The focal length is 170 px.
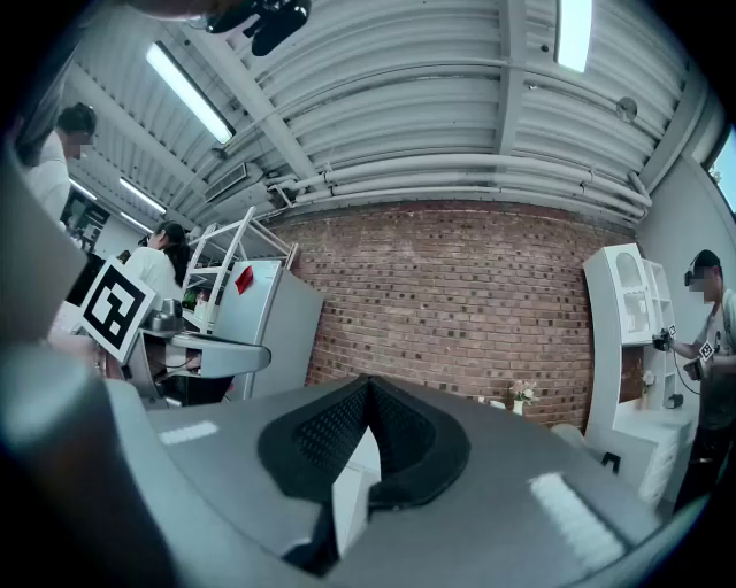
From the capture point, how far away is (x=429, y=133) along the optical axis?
3.799 feet

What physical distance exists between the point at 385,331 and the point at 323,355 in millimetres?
529

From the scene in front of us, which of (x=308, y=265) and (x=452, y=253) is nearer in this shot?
(x=452, y=253)

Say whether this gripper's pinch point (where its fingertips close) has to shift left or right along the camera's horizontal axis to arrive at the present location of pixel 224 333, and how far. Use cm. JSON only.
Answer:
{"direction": "left", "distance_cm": 89.4}

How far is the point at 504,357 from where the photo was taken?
902 mm

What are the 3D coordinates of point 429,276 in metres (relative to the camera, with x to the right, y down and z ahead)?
(0.436, -0.111, 1.241)

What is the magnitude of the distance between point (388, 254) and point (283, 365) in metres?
1.13

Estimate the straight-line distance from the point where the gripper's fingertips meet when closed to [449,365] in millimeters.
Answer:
1116

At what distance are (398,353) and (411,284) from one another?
505mm

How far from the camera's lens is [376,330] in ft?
4.05

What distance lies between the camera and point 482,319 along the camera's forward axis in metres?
1.03

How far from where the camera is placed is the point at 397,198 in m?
1.57

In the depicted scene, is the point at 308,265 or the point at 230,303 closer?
the point at 230,303

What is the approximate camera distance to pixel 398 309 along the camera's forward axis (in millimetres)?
1233

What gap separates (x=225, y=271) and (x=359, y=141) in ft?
5.41

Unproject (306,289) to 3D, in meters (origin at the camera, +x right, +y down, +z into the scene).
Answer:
(-0.447, -0.008, 1.168)

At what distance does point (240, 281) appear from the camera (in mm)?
933

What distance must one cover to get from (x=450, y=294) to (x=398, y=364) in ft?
1.97

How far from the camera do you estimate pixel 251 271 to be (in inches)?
37.12

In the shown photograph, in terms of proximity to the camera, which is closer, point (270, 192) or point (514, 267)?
point (514, 267)

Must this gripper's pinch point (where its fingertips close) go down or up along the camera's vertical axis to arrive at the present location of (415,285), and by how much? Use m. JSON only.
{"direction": "up", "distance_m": 0.095}

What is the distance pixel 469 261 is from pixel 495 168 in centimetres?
85.3

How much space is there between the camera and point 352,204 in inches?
69.66

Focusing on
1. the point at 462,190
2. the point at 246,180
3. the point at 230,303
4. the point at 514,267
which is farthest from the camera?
the point at 246,180

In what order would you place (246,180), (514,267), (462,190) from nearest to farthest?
(514,267), (462,190), (246,180)

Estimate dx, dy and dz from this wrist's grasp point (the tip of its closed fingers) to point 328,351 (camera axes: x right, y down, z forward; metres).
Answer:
(-0.321, 0.422, 1.181)

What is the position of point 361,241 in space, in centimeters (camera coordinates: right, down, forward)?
(-8.1, -45.2, 154.6)
